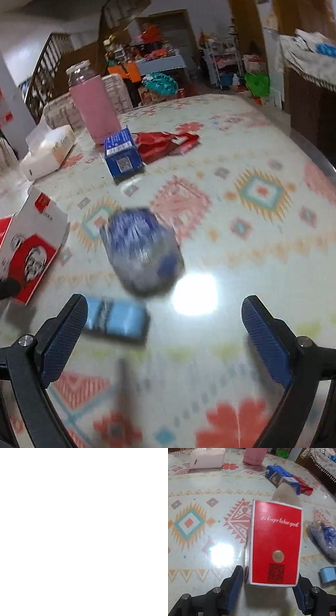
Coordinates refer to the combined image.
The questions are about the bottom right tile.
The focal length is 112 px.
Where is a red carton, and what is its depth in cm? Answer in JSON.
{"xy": [275, 543], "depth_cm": 8.1}
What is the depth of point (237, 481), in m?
0.23
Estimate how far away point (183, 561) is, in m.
0.11
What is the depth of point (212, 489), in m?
0.19
